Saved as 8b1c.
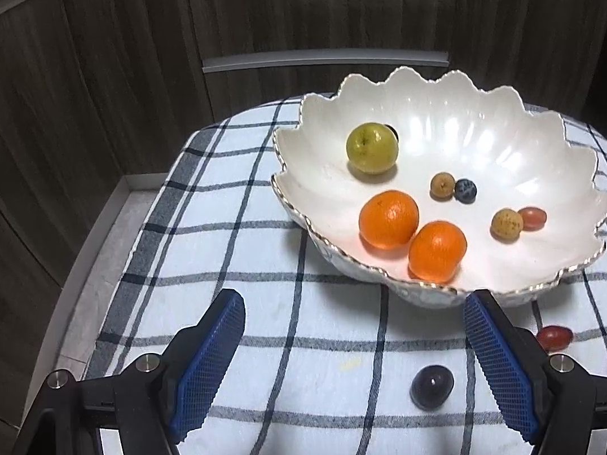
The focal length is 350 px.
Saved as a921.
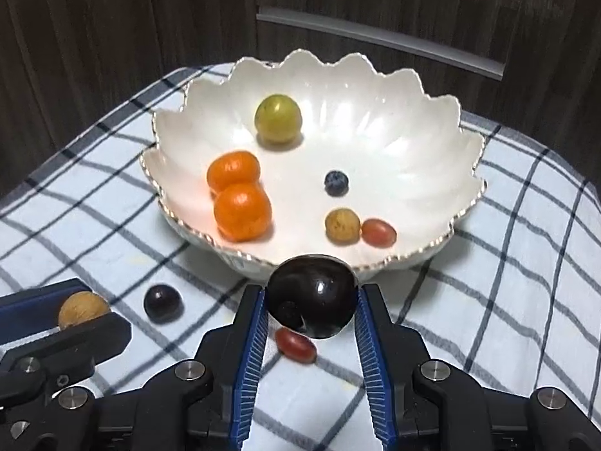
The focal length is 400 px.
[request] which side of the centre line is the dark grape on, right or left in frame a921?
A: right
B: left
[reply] B
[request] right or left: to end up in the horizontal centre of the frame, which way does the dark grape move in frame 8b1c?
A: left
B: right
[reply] A
